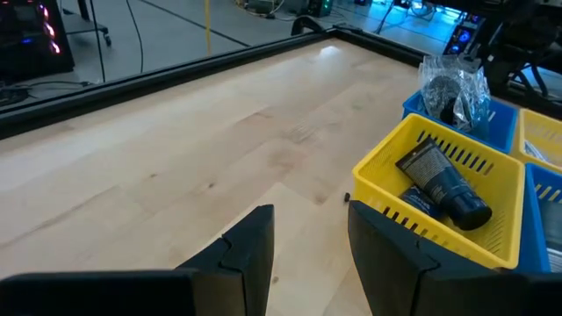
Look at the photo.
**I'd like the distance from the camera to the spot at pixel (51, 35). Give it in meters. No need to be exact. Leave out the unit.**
1.86

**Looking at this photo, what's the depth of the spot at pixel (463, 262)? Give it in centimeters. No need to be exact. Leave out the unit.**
6

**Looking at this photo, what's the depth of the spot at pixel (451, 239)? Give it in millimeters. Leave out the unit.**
176

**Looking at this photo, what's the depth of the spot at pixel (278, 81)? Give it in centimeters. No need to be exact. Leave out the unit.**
45

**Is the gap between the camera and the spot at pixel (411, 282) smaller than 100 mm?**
Yes.

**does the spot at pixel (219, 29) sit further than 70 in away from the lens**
Yes.

